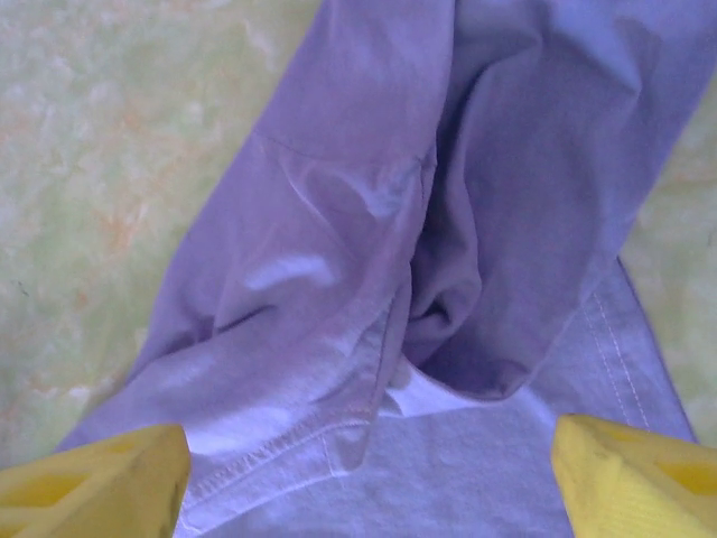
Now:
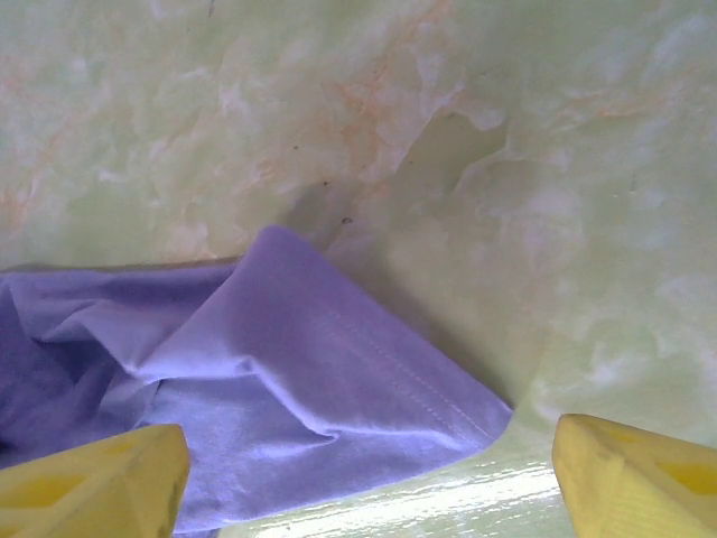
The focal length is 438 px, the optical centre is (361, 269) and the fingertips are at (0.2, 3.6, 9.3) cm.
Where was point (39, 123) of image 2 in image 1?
[152, 157]
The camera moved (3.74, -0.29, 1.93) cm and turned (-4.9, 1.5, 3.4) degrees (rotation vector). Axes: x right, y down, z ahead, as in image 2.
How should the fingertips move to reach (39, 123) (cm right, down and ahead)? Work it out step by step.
In image 1: (152, 157)
Lens distortion: small
With the camera's turn undone = (152, 157) rotated by (4.9, -1.5, -3.4) degrees = (125, 128)
Disparity in x = 125 - 39 = 86 px
Pixels from centre = 125 - 361 = -236 px
Depth = (focal length * move right - pixels from centre * move ahead) / disparity = (438 * 3.74 - (-236) * 1.93) / 86 = (1638.12 - (-455.48)) / 86 = 2093.6 / 86 = 24.3 cm
Right of the camera ≈ -18.1 cm
Down from the camera ≈ -8.2 cm
From the fingertips = (right, down, depth) - fingertips = (-18.1, -8.2, 24.3) - (0.2, 3.6, 9.3) = (-18.3, -11.8, 15.0) cm
Would closing now pinch that exact spot? no
